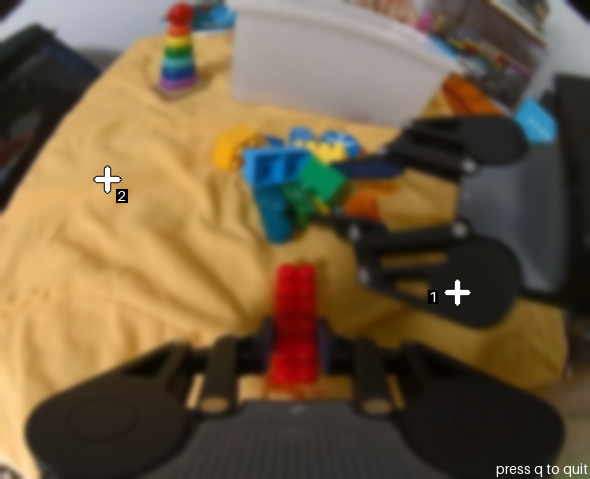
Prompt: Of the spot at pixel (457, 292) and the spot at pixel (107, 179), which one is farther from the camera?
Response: The spot at pixel (107, 179)

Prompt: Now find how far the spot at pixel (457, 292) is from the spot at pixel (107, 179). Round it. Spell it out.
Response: Ten inches

